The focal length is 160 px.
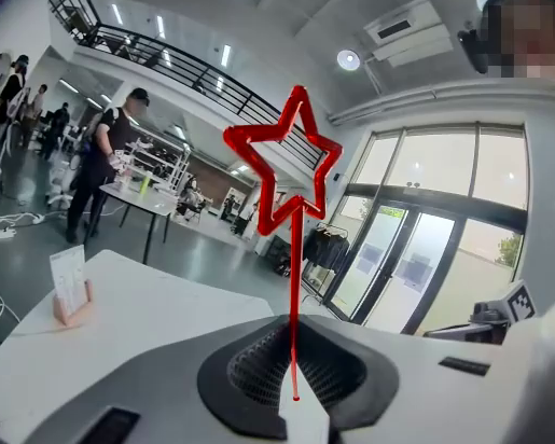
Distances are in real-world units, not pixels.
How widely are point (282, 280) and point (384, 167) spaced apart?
341.8cm

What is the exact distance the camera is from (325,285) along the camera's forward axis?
319.4cm

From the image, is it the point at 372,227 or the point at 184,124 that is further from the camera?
the point at 184,124

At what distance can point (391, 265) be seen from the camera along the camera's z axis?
2230mm

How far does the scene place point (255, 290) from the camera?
8.065 ft

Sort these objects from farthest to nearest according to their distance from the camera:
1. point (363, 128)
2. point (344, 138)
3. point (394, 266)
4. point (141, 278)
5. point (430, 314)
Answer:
point (344, 138) → point (363, 128) → point (394, 266) → point (430, 314) → point (141, 278)

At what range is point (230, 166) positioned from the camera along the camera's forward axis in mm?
6131

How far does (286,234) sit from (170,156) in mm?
3318

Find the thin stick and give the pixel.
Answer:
(292, 316)

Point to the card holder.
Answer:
(69, 286)

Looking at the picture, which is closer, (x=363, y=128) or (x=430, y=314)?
(x=430, y=314)

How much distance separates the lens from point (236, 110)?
3.67 meters

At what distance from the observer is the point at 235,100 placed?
11.839ft

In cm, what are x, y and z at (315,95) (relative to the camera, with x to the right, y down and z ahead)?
(103.8, -373.6, 409.8)

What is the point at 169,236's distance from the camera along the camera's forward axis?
2.75 meters

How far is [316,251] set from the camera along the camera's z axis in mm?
3041

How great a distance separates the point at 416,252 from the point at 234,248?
3861 mm

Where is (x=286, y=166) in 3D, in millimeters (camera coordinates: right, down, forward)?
(213, -1439, 4126)

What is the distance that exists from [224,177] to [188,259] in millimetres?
4484
